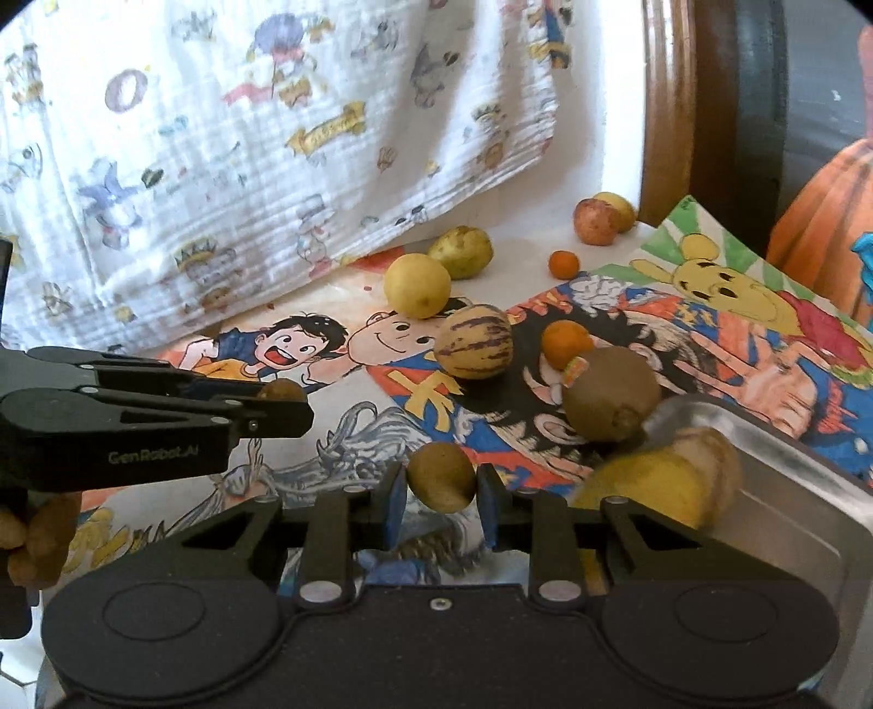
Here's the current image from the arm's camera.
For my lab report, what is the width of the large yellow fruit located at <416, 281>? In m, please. ~0.056 m
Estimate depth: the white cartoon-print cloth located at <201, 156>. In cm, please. ~23.0 cm
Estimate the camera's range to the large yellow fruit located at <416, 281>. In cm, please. ~31.7 cm
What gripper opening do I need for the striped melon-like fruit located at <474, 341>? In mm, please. ~49 mm
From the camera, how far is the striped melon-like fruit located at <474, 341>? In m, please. ~0.245 m
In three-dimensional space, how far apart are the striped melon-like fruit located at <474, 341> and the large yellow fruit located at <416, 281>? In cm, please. ~9.8 cm
